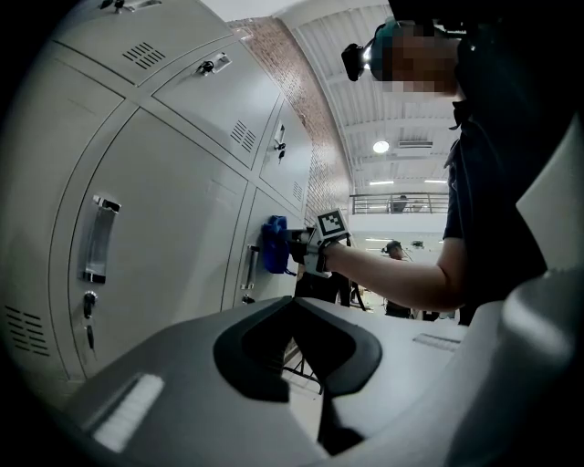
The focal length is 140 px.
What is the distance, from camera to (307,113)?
1.735 meters

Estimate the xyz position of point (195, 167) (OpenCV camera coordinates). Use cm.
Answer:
(-16.9, -11.3, 19.9)

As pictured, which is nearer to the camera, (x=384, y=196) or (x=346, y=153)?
(x=346, y=153)

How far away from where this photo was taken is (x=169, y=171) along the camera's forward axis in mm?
162

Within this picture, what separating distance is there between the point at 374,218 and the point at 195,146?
543.9 centimetres

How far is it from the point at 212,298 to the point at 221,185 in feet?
0.731

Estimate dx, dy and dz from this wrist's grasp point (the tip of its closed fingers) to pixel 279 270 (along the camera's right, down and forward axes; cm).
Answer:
(-4.4, 5.5, 26.8)

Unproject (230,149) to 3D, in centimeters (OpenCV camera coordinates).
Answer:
(-13.5, -18.0, 25.8)

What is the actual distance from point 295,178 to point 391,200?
5690 millimetres

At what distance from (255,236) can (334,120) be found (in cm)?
477.8

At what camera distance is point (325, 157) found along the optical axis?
2.419 m

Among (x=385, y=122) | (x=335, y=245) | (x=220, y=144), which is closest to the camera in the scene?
(x=220, y=144)

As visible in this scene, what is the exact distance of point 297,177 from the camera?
1.752 ft

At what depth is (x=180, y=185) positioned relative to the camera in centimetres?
18.0

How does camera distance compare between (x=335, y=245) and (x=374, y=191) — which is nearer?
(x=335, y=245)

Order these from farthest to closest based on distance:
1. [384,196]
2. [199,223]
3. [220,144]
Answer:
[384,196] > [220,144] > [199,223]

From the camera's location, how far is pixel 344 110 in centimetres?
324.2

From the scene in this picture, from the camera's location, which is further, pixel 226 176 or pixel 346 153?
pixel 346 153

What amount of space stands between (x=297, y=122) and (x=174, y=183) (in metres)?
0.604

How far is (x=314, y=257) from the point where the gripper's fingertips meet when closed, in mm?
224

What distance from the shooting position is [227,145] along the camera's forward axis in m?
0.251

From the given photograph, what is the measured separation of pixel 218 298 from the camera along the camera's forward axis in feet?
0.790

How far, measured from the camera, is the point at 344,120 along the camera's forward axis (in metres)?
3.572

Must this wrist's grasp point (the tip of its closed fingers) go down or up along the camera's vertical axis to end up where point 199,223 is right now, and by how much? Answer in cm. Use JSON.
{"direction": "up", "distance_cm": 6.9}

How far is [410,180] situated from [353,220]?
302.4cm

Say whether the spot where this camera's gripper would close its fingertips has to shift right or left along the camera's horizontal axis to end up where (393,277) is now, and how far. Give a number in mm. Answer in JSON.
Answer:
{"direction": "right", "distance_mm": 219}

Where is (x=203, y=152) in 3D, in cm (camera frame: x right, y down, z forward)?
(-16.3, -14.6, 20.8)
